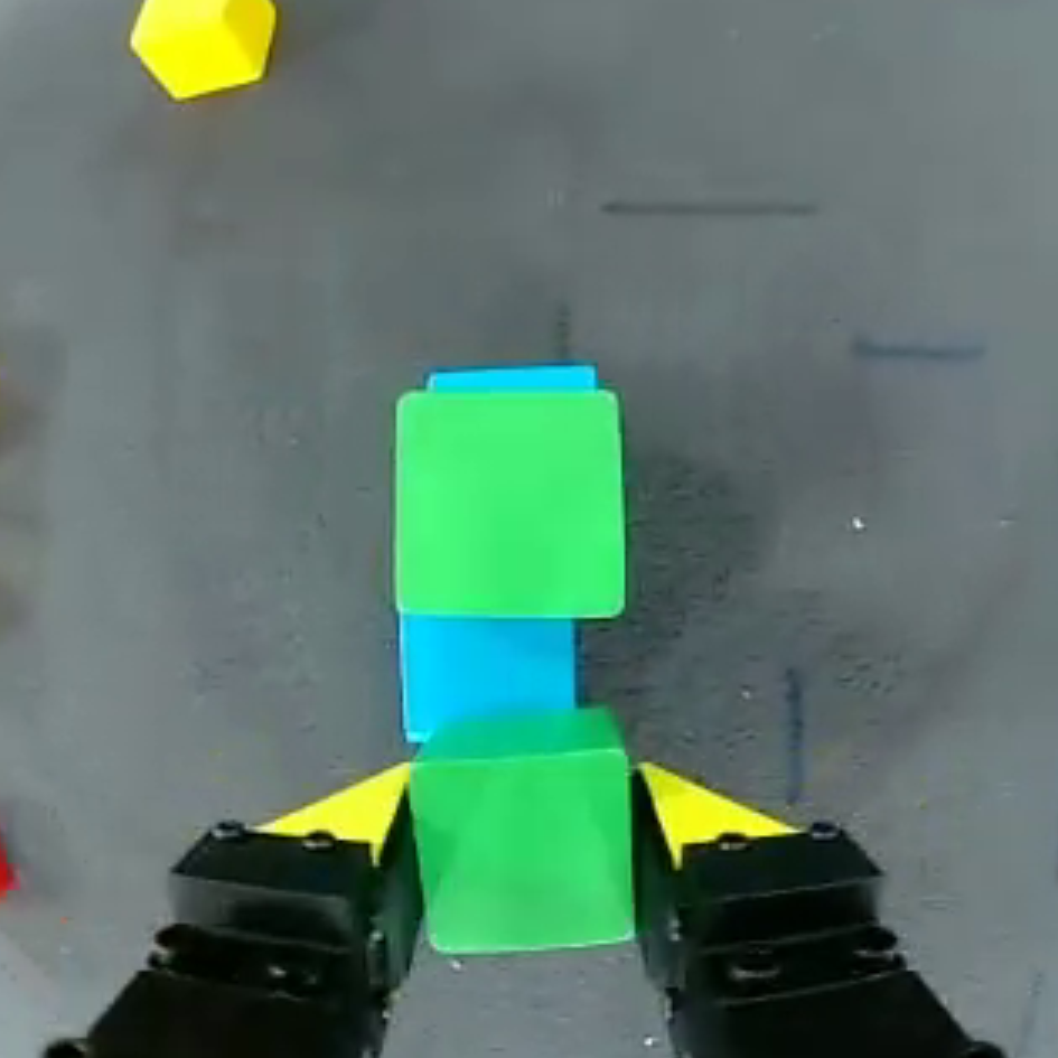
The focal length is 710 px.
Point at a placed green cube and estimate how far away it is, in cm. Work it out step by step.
Position in the image: (505, 498)
Opposite edges: (394, 493), (623, 493)
Apparent size = 623 - 394 = 229 px
Actual size ≈ 3.0 cm
Distance = focal length × actual size / apparent size = 710 × 3.0 / 229 = 9.3 cm
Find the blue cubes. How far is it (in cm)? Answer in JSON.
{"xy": [485, 676], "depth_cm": 11.7}
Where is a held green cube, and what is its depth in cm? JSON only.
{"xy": [525, 874], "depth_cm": 8.4}
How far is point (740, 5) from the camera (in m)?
0.159
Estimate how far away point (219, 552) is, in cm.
15.2
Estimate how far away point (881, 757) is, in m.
0.141
